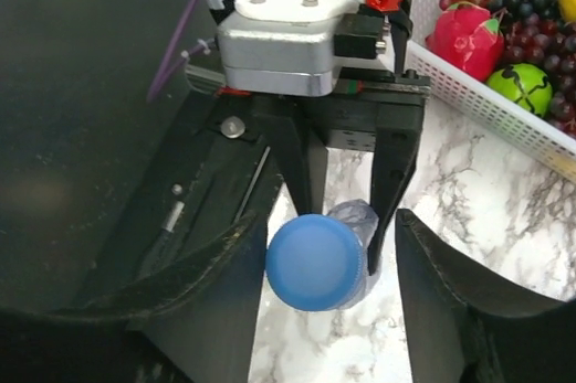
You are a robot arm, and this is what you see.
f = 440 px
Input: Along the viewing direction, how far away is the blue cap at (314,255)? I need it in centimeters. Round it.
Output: 14 cm
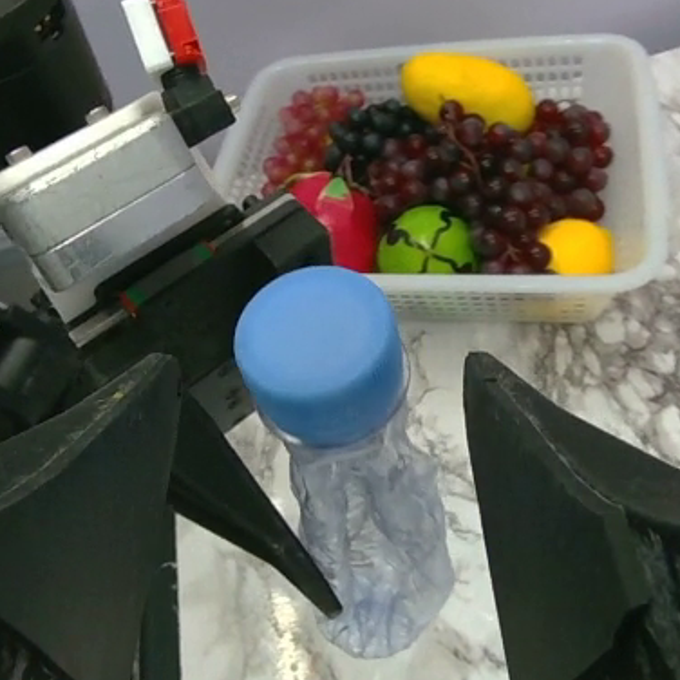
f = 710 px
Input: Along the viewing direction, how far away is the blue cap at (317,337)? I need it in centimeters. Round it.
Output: 13 cm
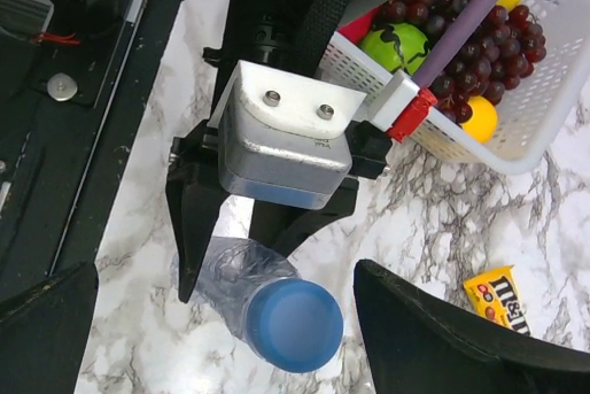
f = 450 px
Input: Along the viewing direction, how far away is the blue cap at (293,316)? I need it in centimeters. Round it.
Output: 15 cm
